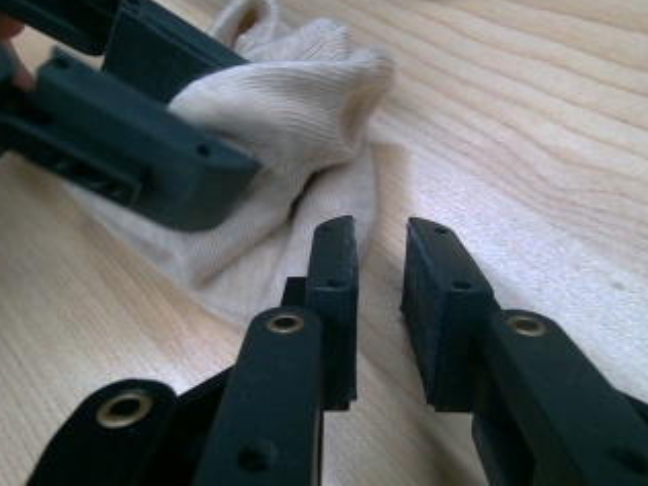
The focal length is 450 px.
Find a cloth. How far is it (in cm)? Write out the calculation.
Location: (288, 105)
Edges: (184, 90), (366, 238)
Size in pixels = sqrt((366 - 184)^2 + (238 - 90)^2) = 235 px
Actual size ≈ 5.3 cm
Depth = focal length * actual size / size in pixels = 450 * 5.3 / 235 = 10.1 cm
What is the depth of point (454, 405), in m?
0.075
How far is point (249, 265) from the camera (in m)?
0.110
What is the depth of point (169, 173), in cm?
8.2
